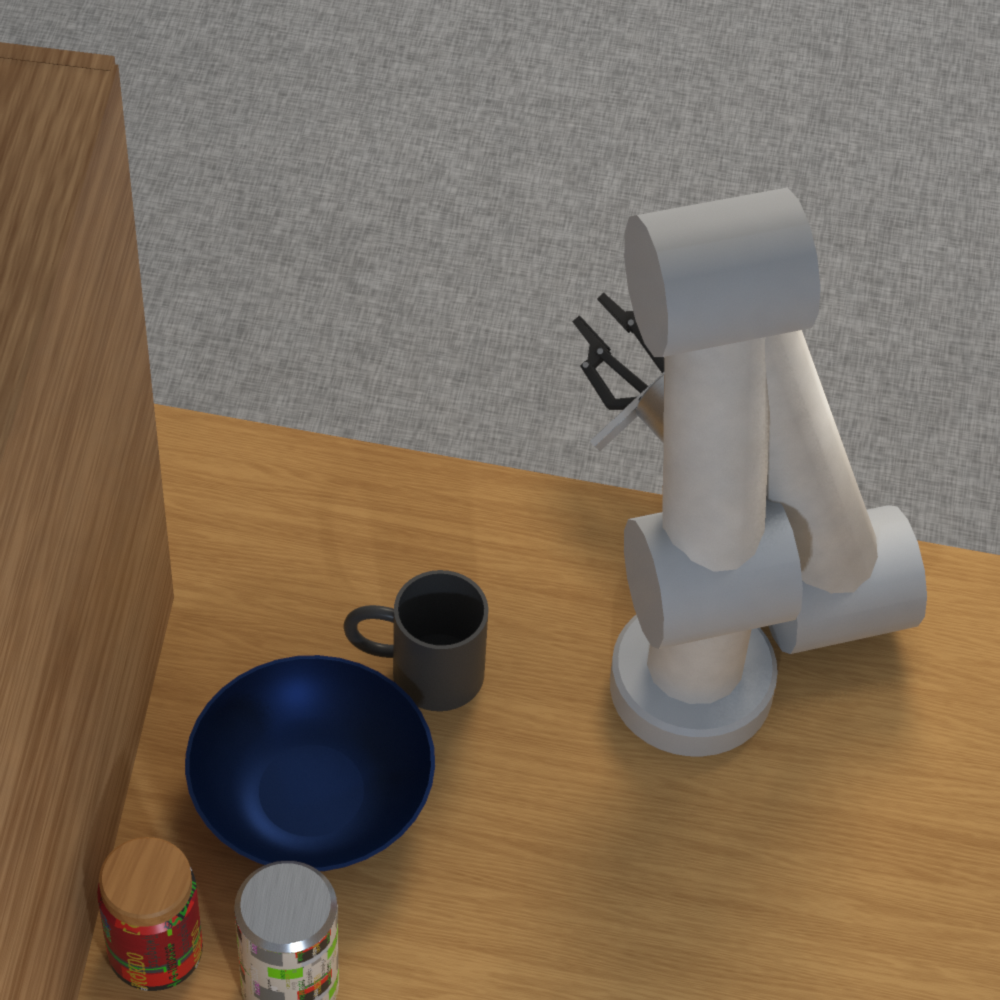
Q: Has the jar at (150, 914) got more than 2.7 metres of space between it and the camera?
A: no
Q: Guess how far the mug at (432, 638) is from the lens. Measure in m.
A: about 2.04 metres
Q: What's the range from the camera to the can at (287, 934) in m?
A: about 1.77 metres
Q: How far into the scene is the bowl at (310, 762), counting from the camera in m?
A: about 1.98 metres
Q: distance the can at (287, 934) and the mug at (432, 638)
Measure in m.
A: about 0.34 metres
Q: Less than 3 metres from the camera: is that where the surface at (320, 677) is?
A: yes
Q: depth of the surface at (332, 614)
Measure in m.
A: about 2.06 metres
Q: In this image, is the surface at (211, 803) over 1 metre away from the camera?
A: yes
